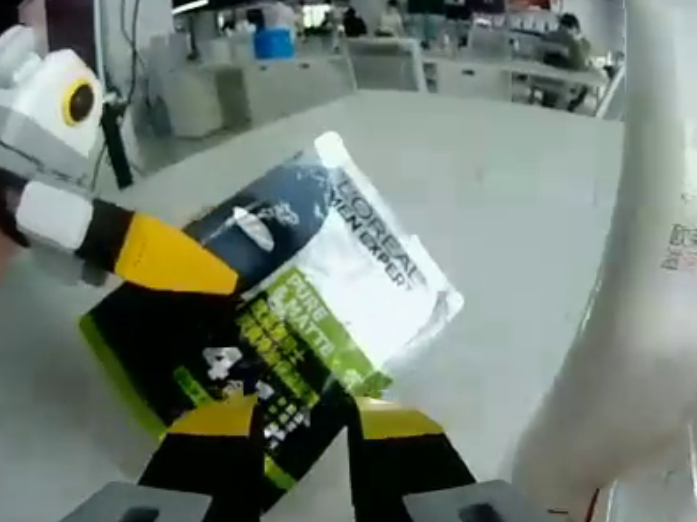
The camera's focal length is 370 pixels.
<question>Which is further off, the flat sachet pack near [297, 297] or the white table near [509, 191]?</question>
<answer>The white table.</answer>
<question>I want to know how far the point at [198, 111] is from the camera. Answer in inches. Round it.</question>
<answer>Roughly 123 inches.</answer>
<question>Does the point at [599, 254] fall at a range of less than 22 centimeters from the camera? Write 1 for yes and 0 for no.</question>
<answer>0</answer>
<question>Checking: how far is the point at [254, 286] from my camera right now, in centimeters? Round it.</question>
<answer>Roughly 15 centimeters.</answer>
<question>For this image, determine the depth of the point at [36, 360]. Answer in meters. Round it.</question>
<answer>Roughly 0.20 meters.</answer>
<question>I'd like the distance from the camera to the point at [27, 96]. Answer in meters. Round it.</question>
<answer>Roughly 0.11 meters.</answer>
